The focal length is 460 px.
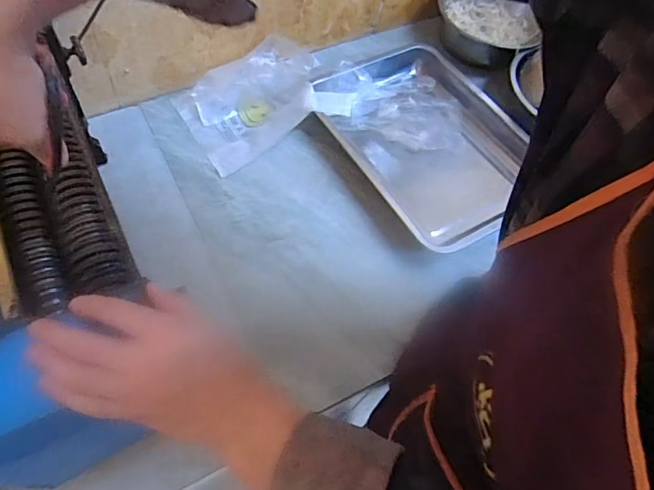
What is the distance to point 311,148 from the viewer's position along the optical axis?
2.589 feet

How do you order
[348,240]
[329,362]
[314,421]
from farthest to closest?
[348,240] → [329,362] → [314,421]

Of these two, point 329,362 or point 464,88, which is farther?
point 464,88

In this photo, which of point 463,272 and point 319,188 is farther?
point 319,188

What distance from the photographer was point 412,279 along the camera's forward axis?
687mm

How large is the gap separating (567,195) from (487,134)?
0.599 meters

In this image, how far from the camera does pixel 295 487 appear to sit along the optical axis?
28.6 centimetres

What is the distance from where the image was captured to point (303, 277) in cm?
67.5

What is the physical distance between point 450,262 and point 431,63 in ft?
1.444

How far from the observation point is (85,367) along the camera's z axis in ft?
1.021

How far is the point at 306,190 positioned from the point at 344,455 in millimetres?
513

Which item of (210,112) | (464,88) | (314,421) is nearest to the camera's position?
(314,421)

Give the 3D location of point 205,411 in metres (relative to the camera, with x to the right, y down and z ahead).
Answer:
(-0.084, 0.115, 0.310)

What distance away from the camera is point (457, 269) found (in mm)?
685

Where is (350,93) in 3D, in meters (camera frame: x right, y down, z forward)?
(0.040, -0.266, 0.810)

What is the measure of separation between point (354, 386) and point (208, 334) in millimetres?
326

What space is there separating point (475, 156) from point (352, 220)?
254 millimetres

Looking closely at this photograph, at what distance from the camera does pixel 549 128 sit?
29.1 centimetres

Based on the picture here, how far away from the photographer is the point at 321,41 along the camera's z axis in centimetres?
92.1

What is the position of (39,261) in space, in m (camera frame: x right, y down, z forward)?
(-0.270, 0.016, 0.411)

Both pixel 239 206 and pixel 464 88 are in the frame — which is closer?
pixel 239 206

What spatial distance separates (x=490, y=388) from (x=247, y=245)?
1.425 feet

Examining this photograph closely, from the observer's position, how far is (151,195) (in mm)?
709
